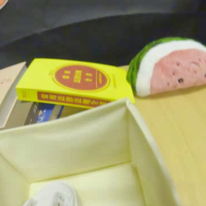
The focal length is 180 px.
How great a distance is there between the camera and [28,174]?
10.49 inches

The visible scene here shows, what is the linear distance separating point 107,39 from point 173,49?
31.7 centimetres

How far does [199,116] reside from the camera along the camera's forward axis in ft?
1.351

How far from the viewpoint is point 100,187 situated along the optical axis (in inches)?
10.62

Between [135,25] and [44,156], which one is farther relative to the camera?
[135,25]

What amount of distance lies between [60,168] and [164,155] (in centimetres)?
19.8

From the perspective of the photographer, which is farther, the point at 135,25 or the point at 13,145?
the point at 135,25

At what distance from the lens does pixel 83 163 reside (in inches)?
10.82

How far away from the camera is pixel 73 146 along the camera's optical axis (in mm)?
246

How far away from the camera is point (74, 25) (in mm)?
624

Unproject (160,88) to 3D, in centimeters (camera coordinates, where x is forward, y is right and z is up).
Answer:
(46.0, 15.1, 4.8)

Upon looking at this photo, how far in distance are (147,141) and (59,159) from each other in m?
0.147

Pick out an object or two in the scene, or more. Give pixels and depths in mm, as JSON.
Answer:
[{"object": "yellow book", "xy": [77, 81], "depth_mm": 431}, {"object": "storage box", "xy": [77, 146], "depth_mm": 247}, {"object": "watermelon plush", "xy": [176, 66], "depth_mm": 436}]

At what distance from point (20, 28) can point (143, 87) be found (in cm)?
49.1

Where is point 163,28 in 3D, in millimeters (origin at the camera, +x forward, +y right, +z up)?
(675, 277, 371)

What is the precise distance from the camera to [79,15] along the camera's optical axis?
0.605 m

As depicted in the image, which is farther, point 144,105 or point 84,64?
point 84,64

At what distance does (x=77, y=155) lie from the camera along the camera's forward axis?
0.261 metres
